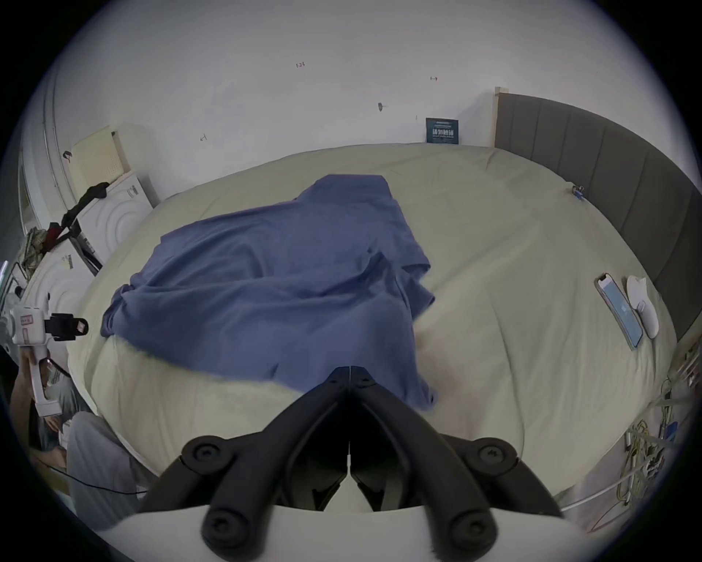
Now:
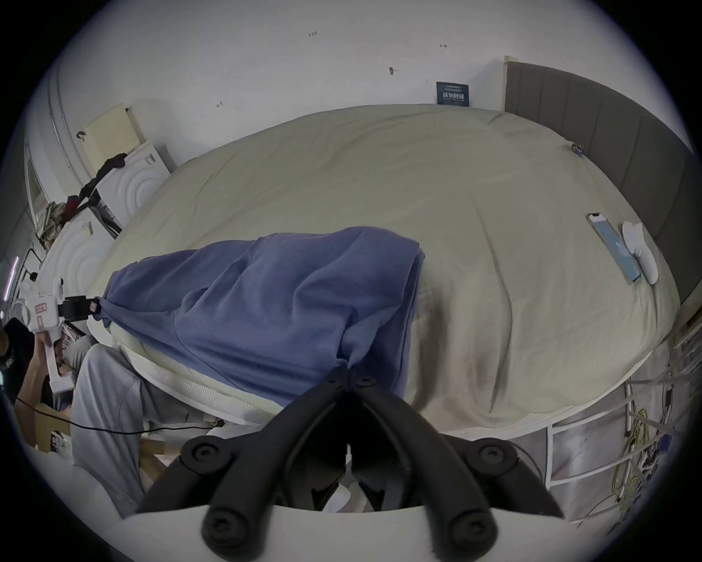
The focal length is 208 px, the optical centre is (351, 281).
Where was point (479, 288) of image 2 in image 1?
[496, 422]
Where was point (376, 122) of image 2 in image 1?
[368, 171]
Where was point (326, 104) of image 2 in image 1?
[312, 143]
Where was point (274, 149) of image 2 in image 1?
[256, 201]
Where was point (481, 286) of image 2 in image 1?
[499, 418]
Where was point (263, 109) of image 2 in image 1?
[247, 146]
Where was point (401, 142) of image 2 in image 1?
[400, 203]
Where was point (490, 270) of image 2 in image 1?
[509, 395]
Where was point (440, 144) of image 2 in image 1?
[444, 206]
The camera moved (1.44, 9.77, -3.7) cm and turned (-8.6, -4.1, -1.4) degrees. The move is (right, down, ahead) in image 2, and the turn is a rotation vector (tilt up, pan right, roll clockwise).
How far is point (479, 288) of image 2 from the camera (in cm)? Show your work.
Match in image 1: (496, 422)
Lens distortion: too large to triangulate
Depth by eye ≈ 16.6 cm
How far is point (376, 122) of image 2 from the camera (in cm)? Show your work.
Match in image 1: (368, 171)
Lens distortion: too large to triangulate
Depth by eye ≈ 48.4 cm
